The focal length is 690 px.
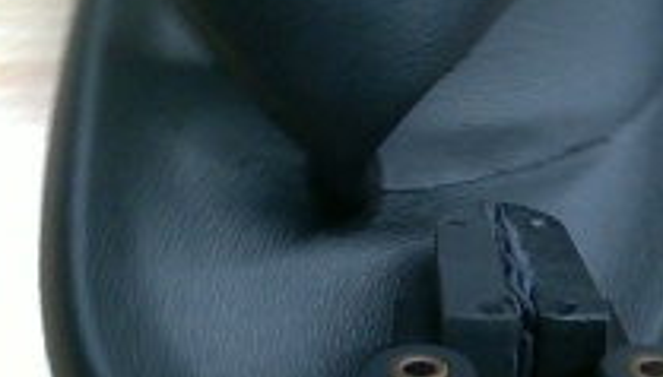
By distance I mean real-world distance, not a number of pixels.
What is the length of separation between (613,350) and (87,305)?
6.8 cm

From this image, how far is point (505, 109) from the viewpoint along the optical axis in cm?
11.1

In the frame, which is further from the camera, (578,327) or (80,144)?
(80,144)

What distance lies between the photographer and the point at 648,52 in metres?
0.12

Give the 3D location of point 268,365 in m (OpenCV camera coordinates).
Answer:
(-0.008, 0.024, 0.094)

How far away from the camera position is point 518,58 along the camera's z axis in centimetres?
11.5

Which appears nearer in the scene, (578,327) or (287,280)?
(578,327)

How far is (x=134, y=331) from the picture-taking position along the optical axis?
0.09 meters

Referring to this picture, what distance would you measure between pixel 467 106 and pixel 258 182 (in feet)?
0.12

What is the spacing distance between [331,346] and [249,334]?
0.01 meters

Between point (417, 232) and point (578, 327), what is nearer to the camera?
point (578, 327)

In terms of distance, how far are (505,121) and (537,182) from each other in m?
0.01

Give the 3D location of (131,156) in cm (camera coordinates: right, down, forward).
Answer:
(-2.8, -0.4, 10.2)

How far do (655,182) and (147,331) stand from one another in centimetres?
8.7

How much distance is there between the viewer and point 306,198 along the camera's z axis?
10.4 cm

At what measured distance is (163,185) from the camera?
10.2cm

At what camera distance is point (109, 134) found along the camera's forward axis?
0.10 m

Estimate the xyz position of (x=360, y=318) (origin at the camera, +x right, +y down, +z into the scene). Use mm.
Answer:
(4, 19, 99)

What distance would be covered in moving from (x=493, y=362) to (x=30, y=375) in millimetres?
73

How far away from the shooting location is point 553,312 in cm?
7.4

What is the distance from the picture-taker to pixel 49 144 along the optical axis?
115 mm
